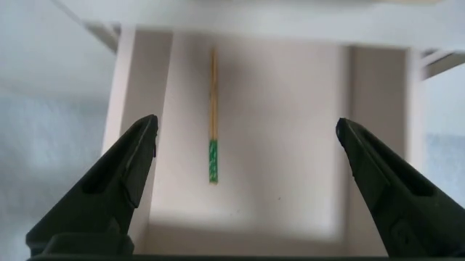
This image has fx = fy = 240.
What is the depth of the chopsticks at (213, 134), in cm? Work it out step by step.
Physical span ≈ 24.4 cm
Endpoints: (213, 48), (213, 183)
Span in the image = 183 - 48 = 135 px
Distance = focal length · physical span / span in the image = 240 · 24.4 / 135 = 43.4 cm
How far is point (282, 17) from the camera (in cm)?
21.9
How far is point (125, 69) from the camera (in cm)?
29.1
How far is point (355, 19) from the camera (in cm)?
21.6
